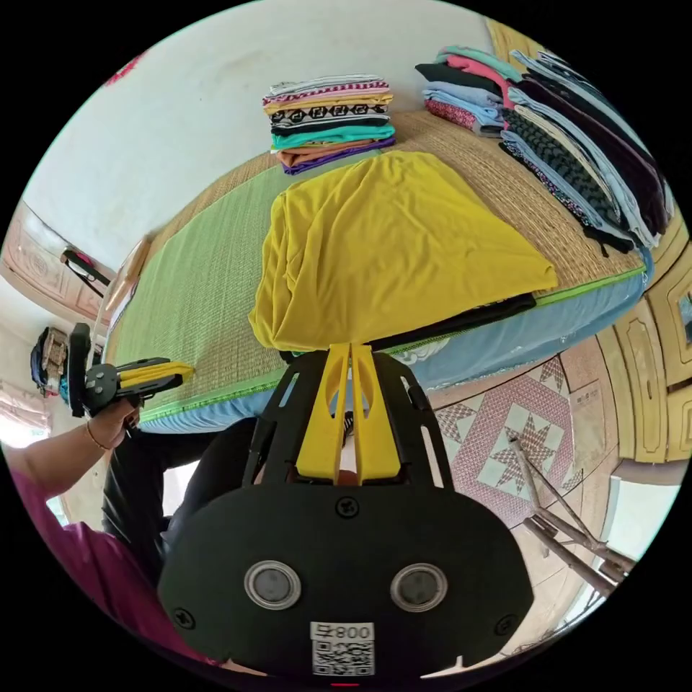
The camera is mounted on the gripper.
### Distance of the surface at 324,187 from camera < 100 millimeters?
nope

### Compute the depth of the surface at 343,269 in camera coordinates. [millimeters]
230 millimeters

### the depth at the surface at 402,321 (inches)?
8.3 inches

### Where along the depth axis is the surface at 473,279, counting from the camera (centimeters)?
20.2 centimeters

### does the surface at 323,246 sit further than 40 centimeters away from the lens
nope

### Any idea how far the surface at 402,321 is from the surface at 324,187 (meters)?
0.296 meters

